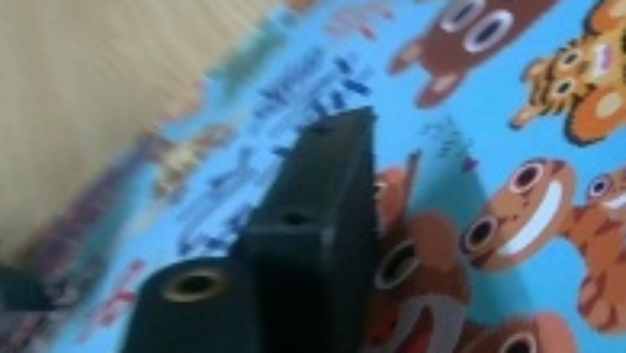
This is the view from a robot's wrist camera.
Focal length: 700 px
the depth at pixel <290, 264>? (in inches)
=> 3
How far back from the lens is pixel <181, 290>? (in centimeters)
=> 8
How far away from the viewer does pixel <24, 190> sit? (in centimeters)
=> 37
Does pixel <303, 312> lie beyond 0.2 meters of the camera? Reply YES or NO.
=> NO
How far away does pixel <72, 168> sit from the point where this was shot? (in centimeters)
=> 35
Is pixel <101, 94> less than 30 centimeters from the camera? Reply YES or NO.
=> NO
